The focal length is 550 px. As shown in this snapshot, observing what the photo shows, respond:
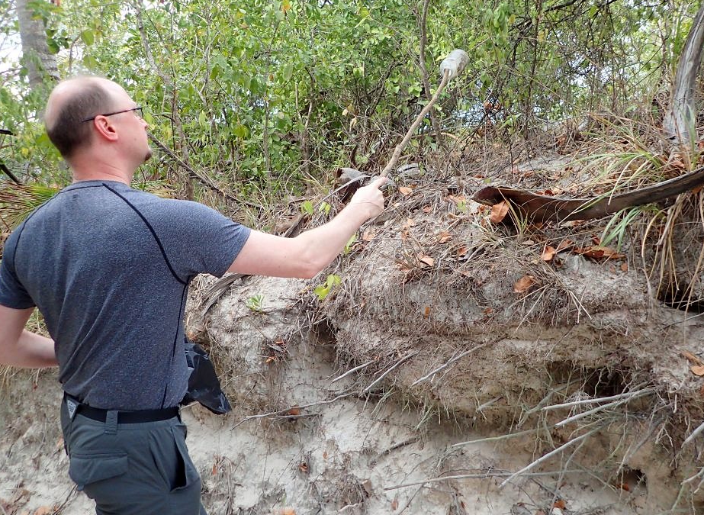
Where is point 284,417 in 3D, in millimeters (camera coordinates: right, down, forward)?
(-451, 1077, 3692)

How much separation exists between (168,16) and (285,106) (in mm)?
1336

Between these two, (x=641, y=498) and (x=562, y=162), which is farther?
(x=562, y=162)

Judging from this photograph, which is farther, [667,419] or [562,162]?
[562,162]

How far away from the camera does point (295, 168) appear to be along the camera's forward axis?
497cm

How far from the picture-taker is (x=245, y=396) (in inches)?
151

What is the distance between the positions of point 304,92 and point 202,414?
9.61 ft

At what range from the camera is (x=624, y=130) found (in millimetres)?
3150

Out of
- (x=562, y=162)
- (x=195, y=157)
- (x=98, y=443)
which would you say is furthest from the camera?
(x=195, y=157)

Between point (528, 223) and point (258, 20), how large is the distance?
3097mm

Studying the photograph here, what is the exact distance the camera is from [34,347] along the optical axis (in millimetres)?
2126

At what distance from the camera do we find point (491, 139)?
4001mm

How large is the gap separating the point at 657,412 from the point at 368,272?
168 cm

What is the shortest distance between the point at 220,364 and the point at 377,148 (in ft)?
6.72

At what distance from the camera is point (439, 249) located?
311cm

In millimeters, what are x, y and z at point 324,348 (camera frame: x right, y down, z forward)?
(-188, 622, 3762)

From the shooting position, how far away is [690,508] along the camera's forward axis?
262 cm

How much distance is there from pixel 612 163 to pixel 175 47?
393 cm

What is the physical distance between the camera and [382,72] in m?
5.13

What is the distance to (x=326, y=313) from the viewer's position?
11.8 feet

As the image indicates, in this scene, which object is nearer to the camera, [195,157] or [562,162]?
[562,162]

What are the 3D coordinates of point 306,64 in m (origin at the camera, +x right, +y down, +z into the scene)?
(-0.39, -1.66, 4.75)

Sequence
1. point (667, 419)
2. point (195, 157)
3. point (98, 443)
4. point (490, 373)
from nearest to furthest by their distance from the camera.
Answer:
point (98, 443)
point (667, 419)
point (490, 373)
point (195, 157)
